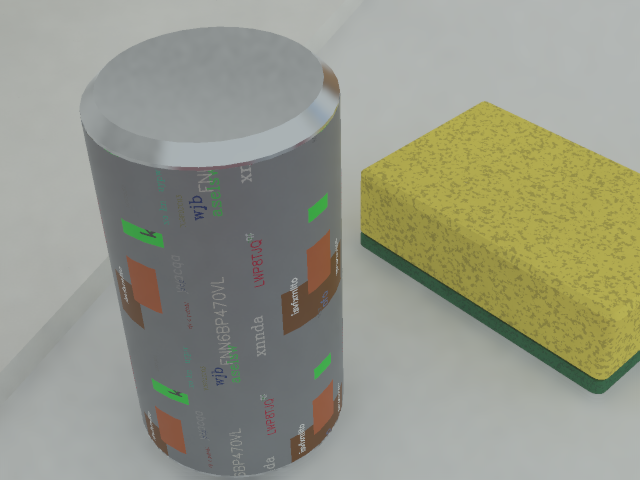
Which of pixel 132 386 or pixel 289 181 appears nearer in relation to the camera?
pixel 289 181

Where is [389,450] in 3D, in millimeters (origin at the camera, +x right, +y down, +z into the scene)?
(22, 66, 307)

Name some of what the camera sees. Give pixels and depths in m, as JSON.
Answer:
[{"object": "sponge", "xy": [517, 237], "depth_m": 0.330}]

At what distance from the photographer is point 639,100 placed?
1.529ft

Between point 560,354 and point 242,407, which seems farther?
point 560,354

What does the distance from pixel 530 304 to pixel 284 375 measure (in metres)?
0.097

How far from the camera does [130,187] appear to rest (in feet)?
0.764

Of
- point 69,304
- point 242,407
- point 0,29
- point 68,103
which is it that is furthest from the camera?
point 0,29

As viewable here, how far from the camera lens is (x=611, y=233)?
0.331 meters

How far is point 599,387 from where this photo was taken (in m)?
0.320

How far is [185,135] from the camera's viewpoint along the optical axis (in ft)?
0.743

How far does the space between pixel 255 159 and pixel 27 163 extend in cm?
21.9

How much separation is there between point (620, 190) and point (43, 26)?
31.6 cm

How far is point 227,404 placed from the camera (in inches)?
10.79

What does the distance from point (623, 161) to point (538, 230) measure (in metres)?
0.115

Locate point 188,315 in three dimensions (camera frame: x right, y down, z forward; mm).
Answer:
(-34, 20, 254)

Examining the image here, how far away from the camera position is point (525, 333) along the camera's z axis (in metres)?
0.334

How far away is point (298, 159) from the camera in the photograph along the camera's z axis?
233 mm
